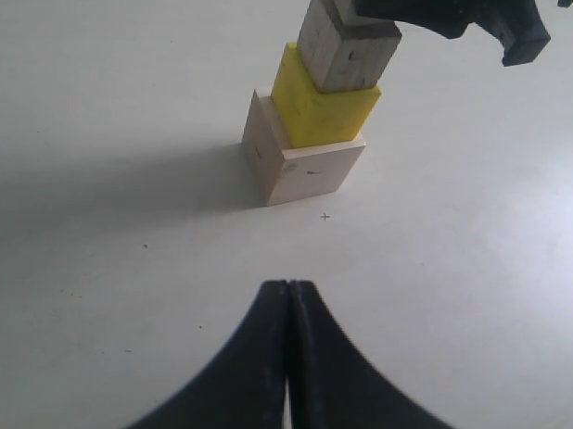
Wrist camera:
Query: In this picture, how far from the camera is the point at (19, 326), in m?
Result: 0.339 m.
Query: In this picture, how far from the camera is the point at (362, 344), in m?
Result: 0.391 m.
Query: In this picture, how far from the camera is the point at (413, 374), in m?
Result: 0.388 m.
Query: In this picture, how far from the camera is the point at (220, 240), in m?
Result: 0.407 m.
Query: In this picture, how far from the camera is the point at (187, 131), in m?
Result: 0.459 m.
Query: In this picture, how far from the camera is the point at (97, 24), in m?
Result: 0.501 m.
